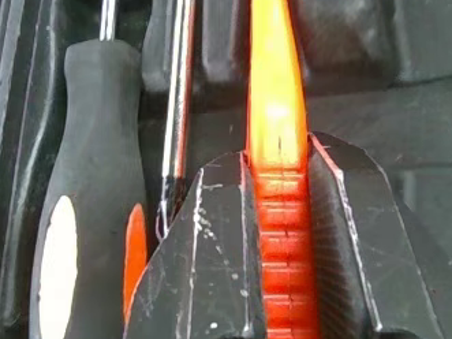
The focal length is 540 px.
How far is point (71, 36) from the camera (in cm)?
14.3
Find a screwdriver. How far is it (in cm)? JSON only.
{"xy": [85, 272], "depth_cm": 11.0}
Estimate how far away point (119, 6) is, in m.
0.14
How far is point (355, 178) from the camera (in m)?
0.08
